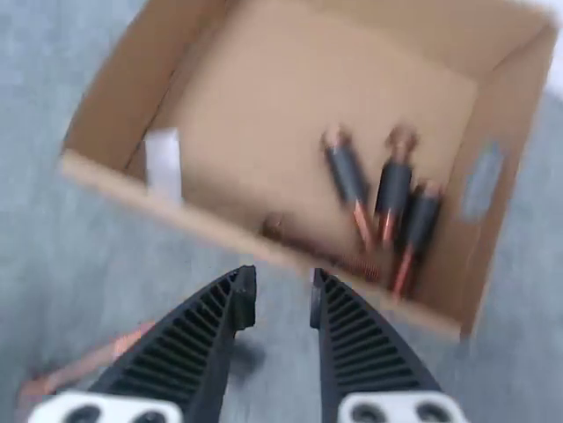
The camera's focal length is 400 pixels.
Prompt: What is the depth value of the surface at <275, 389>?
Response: 217 millimetres

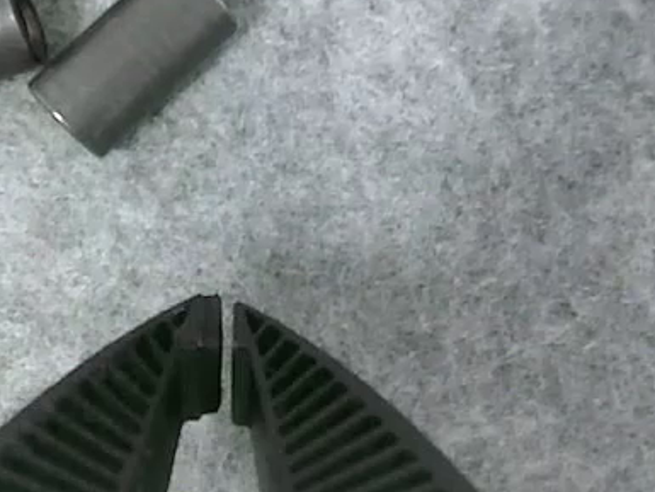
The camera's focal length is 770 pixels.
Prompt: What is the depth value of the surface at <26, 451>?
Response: 92 millimetres

